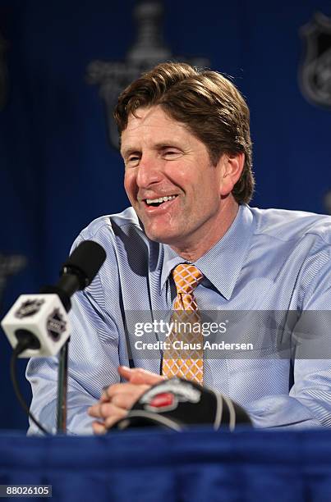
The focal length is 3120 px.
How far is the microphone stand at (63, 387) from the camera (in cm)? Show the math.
Endpoints: (63, 345), (61, 434)
Physical size ~ 12.1 cm
Size in the image = sqrt((63 - 61)**2 + (434 - 345)**2) = 89 px
Depth = focal length * physical size / size in the image = 3120 * 12.1 / 89 = 424.2 cm
